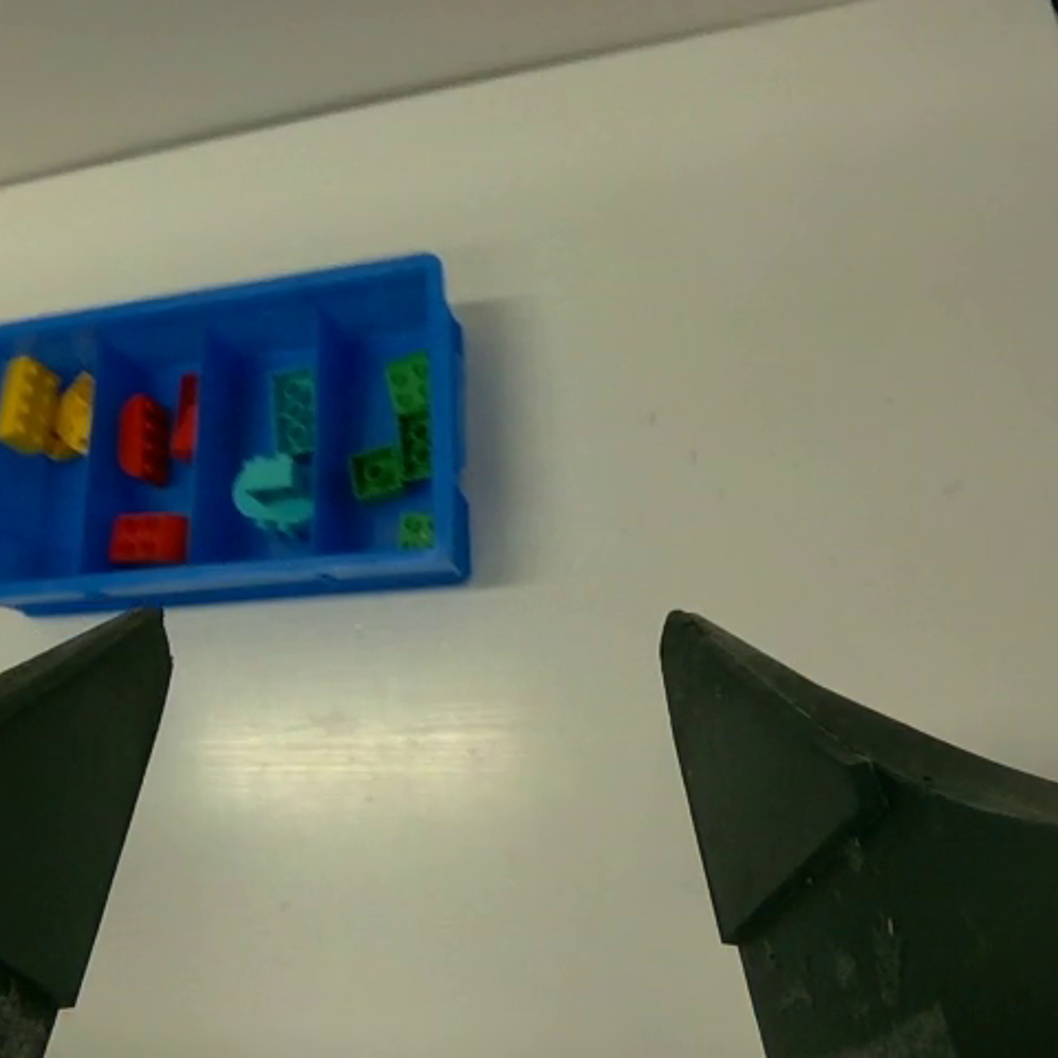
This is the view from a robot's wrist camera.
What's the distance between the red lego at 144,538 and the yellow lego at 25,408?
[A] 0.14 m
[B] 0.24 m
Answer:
[A]
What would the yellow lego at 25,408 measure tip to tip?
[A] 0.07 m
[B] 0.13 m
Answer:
[A]
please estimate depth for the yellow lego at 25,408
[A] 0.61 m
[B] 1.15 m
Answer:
[A]
